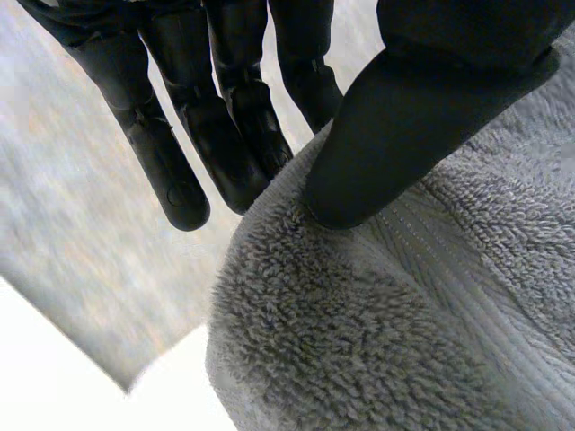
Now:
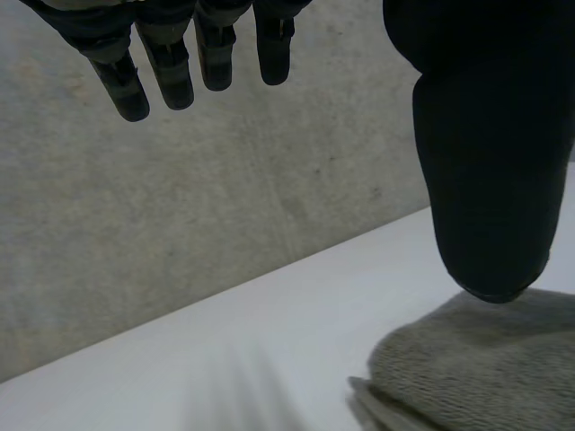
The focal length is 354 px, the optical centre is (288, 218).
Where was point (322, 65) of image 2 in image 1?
out of view
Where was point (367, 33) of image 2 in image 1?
out of view
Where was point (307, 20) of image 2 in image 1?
out of view
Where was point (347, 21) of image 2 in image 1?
out of view
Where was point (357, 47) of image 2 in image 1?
out of view
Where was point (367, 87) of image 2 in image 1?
out of view
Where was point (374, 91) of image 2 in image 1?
out of view
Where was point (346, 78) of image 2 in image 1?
out of view
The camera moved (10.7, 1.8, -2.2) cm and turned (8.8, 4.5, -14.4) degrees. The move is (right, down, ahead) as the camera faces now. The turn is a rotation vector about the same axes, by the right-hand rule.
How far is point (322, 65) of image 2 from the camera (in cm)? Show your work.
Same point in image 1: out of view, so can't triangulate
Depth ≈ 67.0 cm
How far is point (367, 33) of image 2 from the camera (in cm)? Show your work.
Same point in image 1: out of view, so can't triangulate
Depth ≈ 69.2 cm
